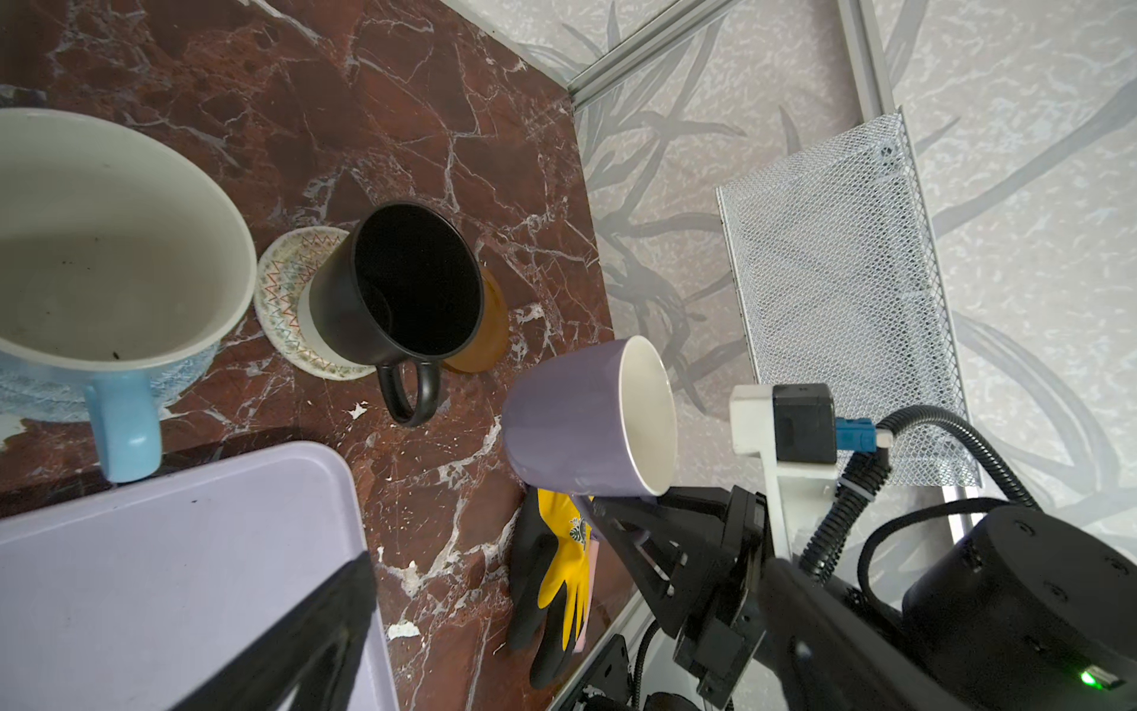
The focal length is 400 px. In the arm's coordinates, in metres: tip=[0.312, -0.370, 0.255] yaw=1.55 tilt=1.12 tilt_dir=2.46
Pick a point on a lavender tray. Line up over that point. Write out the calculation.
Lavender tray: at (154, 585)
Spot straight below the gripper: (238, 536)
Offset right in the image ~ -0.030 m
Offset up in the image ~ -0.020 m
Image right, in the arm's axes = (cos(yaw), sin(yaw)) = (cos(1.55), sin(1.55)) = (0.021, 1.000)
Image up, in the arm's axes = (-sin(yaw), cos(yaw)) = (-1.000, 0.021)
Move = offset right * image right + offset up * image up = -0.030 * (0.021, 1.000) + (-0.020) * (-1.000, 0.021) = (0.019, -0.030) m
Target = tip + move = (0.312, -0.370) + (0.019, -0.030) = (0.331, -0.400) m
Distance to move = sqrt(0.019**2 + (-0.030)**2) = 0.036 m
Lined up already (within 0.02 m)? 0.036 >= 0.02, so no
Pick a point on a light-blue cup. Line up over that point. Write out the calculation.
Light-blue cup: at (117, 277)
Spot straight below the gripper: (238, 536)
Offset right in the image ~ -0.079 m
Offset up in the image ~ 0.120 m
Image right, in the arm's axes = (cos(yaw), sin(yaw)) = (cos(1.55), sin(1.55)) = (0.021, 1.000)
Image up, in the arm's axes = (-sin(yaw), cos(yaw)) = (-1.000, 0.021)
Move = offset right * image right + offset up * image up = -0.079 * (0.021, 1.000) + 0.120 * (-1.000, 0.021) = (-0.122, -0.076) m
Target = tip + move = (0.312, -0.370) + (-0.122, -0.076) = (0.190, -0.446) m
Distance to move = sqrt((-0.122)**2 + (-0.076)**2) = 0.144 m
Lined up already (within 0.02 m)? 0.144 >= 0.02, so no
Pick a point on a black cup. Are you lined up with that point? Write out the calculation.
Black cup: at (400, 289)
Spot straight below the gripper: (238, 536)
Offset right in the image ~ 0.058 m
Offset up in the image ~ 0.161 m
Image right, in the arm's axes = (cos(yaw), sin(yaw)) = (cos(1.55), sin(1.55)) = (0.021, 1.000)
Image up, in the arm's axes = (-sin(yaw), cos(yaw)) = (-1.000, 0.021)
Move = offset right * image right + offset up * image up = 0.058 * (0.021, 1.000) + 0.161 * (-1.000, 0.021) = (-0.160, 0.061) m
Target = tip + move = (0.312, -0.370) + (-0.160, 0.061) = (0.152, -0.309) m
Distance to move = sqrt((-0.160)**2 + 0.061**2) = 0.171 m
Lined up (within 0.02 m)? 0.171 >= 0.02, so no
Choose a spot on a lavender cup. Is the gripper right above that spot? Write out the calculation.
Lavender cup: at (585, 424)
Spot straight below the gripper: (238, 536)
Offset right in the image ~ 0.094 m
Offset up in the image ~ 0.054 m
Image right, in the arm's axes = (cos(yaw), sin(yaw)) = (cos(1.55), sin(1.55)) = (0.021, 1.000)
Image up, in the arm's axes = (-sin(yaw), cos(yaw)) = (-1.000, 0.021)
Move = offset right * image right + offset up * image up = 0.094 * (0.021, 1.000) + 0.054 * (-1.000, 0.021) = (-0.052, 0.095) m
Target = tip + move = (0.312, -0.370) + (-0.052, 0.095) = (0.260, -0.275) m
Distance to move = sqrt((-0.052)**2 + 0.095**2) = 0.108 m
Lined up (within 0.02 m)? 0.108 >= 0.02, so no
